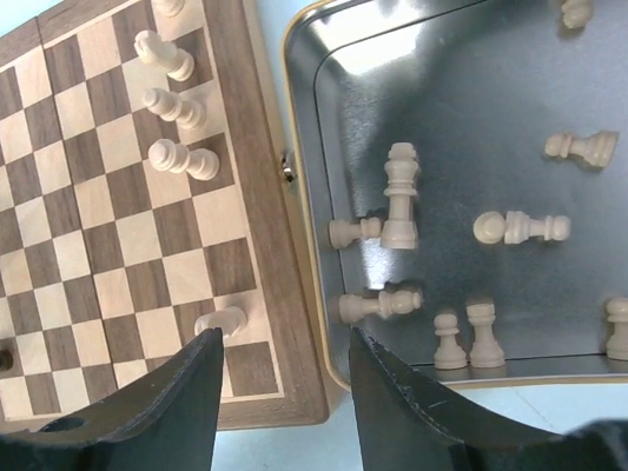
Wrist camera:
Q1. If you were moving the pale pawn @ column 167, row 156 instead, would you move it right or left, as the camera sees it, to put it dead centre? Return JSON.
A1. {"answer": "right"}

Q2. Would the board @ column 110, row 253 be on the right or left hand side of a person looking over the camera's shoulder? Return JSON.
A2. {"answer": "left"}

